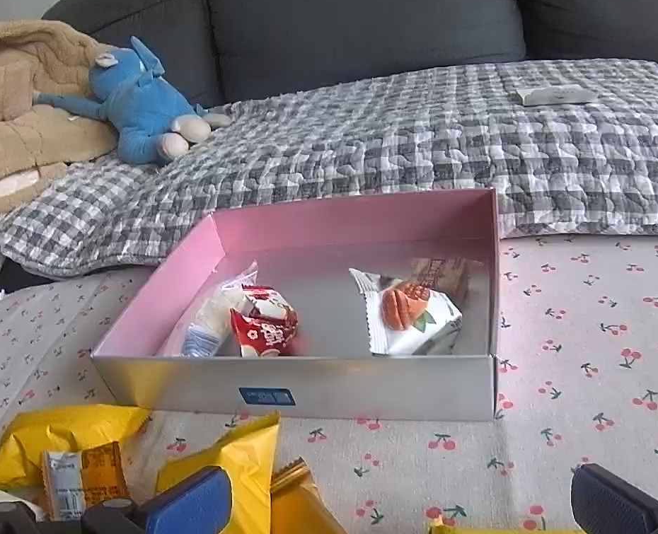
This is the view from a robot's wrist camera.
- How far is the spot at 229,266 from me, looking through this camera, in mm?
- 465 mm
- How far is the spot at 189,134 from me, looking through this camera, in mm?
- 761 mm
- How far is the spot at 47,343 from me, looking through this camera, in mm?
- 459 mm
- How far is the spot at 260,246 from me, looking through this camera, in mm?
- 476 mm
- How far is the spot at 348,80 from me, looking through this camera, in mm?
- 885 mm
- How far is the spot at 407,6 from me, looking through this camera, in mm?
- 833 mm
